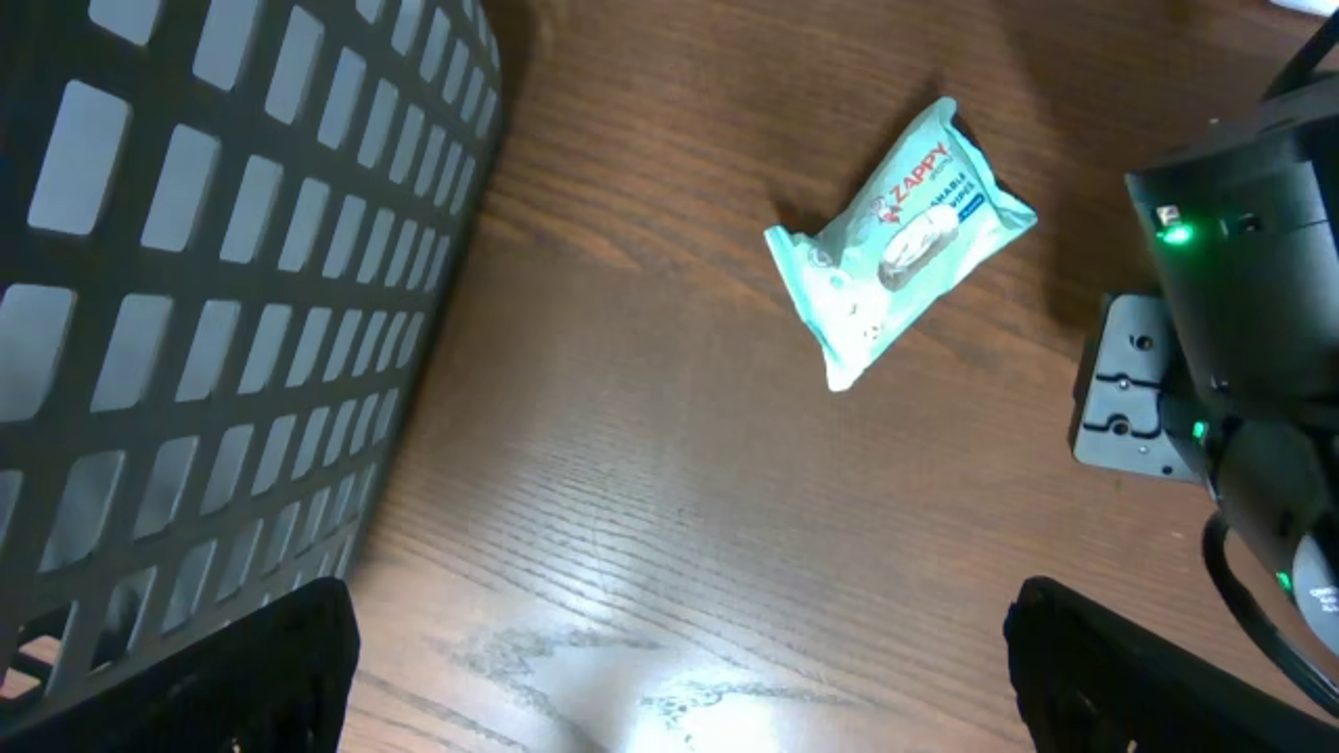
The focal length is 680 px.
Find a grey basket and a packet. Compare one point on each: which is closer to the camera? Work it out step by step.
Grey basket: at (247, 139), depth ≈ 15.8 cm
Packet: at (932, 218), depth ≈ 29.8 cm
Comparison: 15.8 < 29.8
Closer to the camera: grey basket
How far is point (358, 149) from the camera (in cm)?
20.8
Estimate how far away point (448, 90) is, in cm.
25.4
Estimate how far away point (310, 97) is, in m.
0.175
